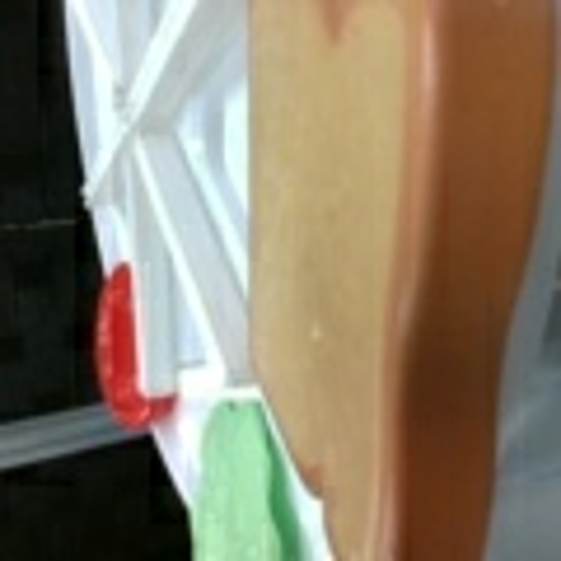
what is distance of pixel (539,469) to the camera
A rough figure will do. Spell it out. Five inches
How much distance separates the camera from pixel (278,16)? A rough figure will do. Spell it out. Four inches
How far is it from pixel (278,16) over to pixel (362,296)? A rough figure will do. Spell it out. Two inches
How far from pixel (539,469) is pixel (334,409)? A rough figure will do. Spell it out. Two inches
Is it pixel (362,296) or pixel (264,25) that's farther from the camera? Pixel (264,25)
At what distance from the camera does pixel (334,409) appear? A rough figure will do. Spell it out. Four inches
